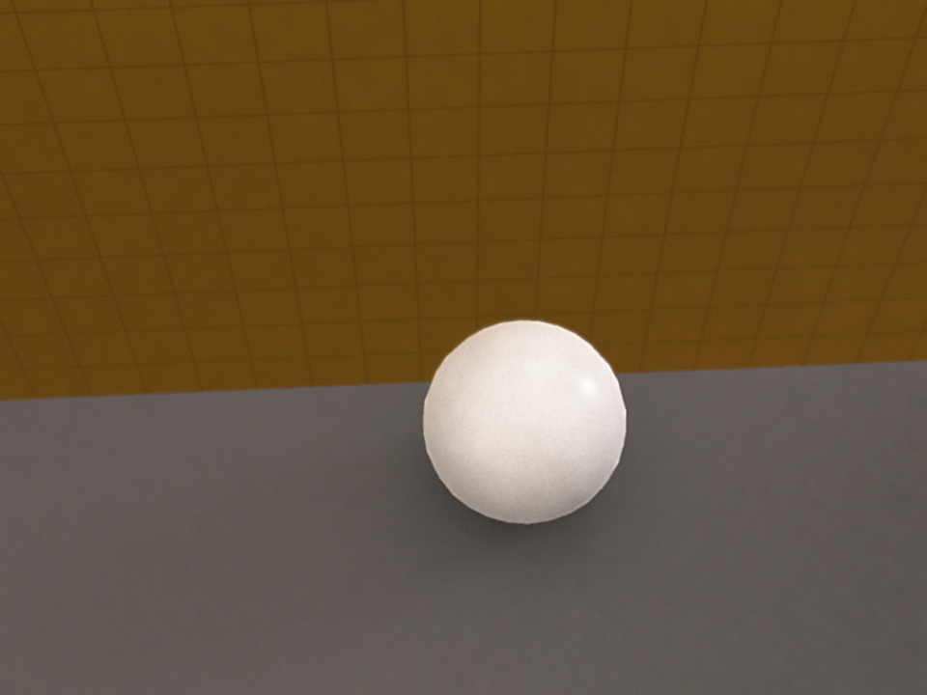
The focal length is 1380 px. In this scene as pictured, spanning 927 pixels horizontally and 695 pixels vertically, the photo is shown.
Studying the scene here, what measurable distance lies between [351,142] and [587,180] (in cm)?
16.0

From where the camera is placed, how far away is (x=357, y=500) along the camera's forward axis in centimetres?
43.8

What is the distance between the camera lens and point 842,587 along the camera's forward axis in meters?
0.42

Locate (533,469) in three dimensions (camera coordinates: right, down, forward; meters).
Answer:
(0.020, 0.035, 0.390)

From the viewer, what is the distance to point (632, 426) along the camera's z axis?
45.4 centimetres

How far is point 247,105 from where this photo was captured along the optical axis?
84.4 centimetres

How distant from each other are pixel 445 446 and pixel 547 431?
31 millimetres

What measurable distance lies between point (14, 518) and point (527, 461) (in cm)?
16.8

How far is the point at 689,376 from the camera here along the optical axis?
0.47 meters

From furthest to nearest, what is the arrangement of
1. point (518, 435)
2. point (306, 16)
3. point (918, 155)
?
point (918, 155) > point (306, 16) > point (518, 435)

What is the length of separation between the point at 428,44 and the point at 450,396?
17.90 inches

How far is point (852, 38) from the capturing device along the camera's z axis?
2.701 feet

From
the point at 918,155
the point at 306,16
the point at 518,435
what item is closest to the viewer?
the point at 518,435

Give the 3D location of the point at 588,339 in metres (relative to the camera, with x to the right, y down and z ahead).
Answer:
(0.097, -0.006, 1.064)

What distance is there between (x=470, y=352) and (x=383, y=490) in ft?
0.21

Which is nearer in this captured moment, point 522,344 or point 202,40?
point 522,344

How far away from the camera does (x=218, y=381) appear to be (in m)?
1.09

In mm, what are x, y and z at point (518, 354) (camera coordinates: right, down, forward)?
(16, 2, 396)

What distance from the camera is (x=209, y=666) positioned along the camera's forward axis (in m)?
0.41

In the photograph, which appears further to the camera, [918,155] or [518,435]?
[918,155]

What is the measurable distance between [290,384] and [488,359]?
71.2 cm

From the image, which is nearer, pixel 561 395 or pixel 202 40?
pixel 561 395

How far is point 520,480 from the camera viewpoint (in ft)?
1.29
